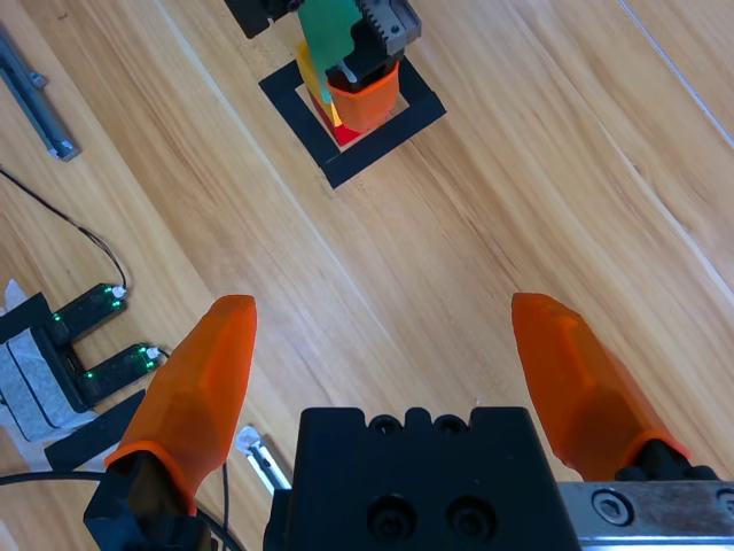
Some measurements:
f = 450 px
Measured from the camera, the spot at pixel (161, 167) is 34.2 cm away.
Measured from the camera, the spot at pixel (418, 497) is 6.7 cm away.
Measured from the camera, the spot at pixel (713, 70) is 32.8 cm away.
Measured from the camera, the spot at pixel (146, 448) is 8.3 cm away.
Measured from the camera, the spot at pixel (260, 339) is 33.2 cm away.
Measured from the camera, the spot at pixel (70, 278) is 34.0 cm away.
